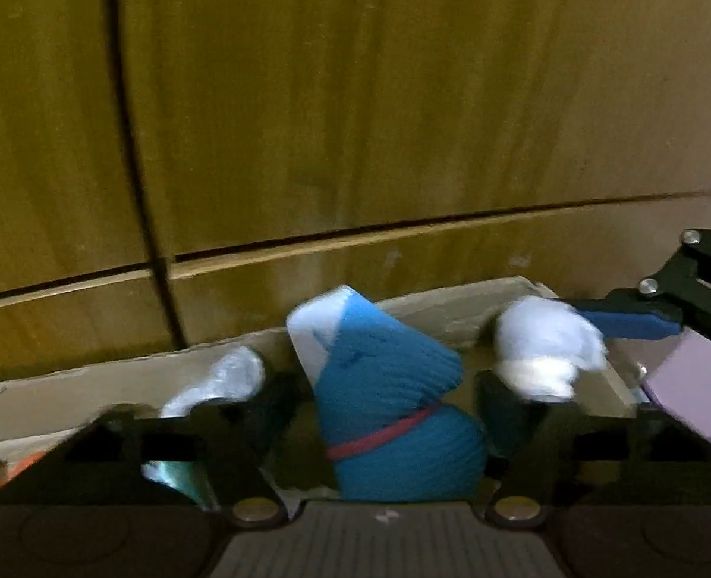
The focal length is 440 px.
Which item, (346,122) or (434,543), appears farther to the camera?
(346,122)

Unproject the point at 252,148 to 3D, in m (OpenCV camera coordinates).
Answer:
(-0.027, -0.035, 0.106)

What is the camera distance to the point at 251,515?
57mm

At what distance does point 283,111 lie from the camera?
0.335 feet

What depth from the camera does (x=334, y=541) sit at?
5.2cm

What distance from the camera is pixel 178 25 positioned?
0.078 meters

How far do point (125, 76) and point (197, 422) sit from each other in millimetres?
79

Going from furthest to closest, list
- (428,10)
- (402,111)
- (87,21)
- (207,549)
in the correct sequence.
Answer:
(402,111), (428,10), (87,21), (207,549)

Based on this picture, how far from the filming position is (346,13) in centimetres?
8.9

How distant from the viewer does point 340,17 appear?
0.089 m

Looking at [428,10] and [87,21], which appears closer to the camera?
[87,21]

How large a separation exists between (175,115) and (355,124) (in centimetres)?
4.7

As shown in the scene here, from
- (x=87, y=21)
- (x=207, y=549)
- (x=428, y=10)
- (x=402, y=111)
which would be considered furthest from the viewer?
(x=402, y=111)

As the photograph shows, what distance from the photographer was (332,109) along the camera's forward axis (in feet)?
0.348

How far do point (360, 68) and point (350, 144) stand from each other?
2.2cm

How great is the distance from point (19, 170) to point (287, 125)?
72 mm

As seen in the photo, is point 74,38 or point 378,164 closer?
point 74,38

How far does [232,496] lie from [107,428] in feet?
0.132

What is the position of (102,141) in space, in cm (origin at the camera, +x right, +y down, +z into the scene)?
(-6.2, -3.4, 9.0)

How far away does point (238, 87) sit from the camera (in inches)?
3.68

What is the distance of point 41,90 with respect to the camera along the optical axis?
0.243 feet

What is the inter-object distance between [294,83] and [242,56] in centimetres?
1.5

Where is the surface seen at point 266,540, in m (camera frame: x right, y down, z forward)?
(-0.012, 0.034, 0.052)
